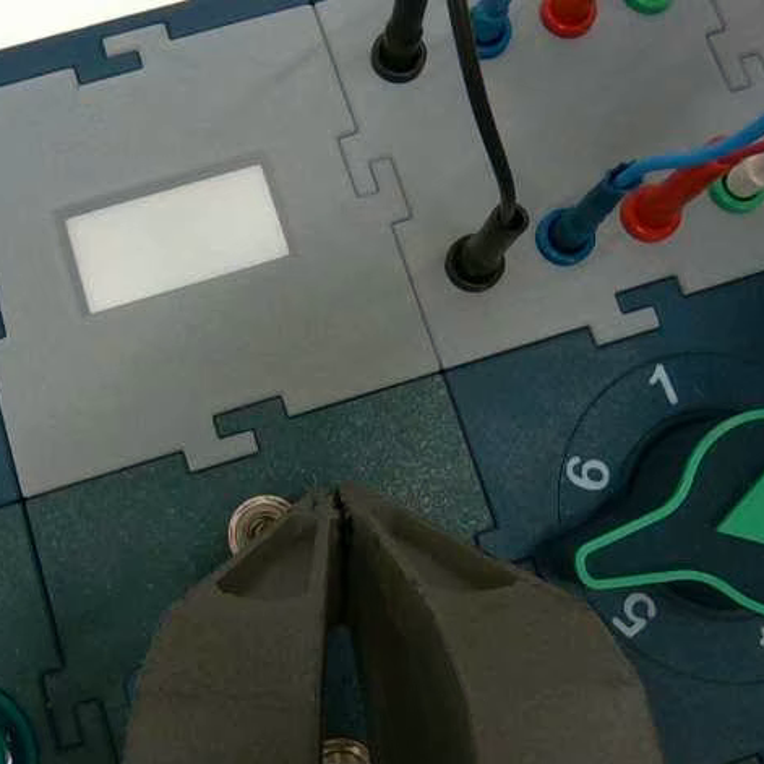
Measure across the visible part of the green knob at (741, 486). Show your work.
Actual span ≈ 3.7 cm
Edges: (724, 593), (753, 411)
Apparent span = sqrt((753 - 724)^2 + (593 - 411)^2) = 184 px
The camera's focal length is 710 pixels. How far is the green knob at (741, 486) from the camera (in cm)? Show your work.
Distance = focal length * actual span / apparent span = 710 * 3.7 / 184 = 14.3 cm
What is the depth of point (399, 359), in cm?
16.2
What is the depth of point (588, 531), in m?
0.146
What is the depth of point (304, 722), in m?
0.068
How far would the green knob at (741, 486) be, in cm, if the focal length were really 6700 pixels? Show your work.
Distance = focal length * actual span / apparent span = 6700 * 3.7 / 184 = 134.7 cm
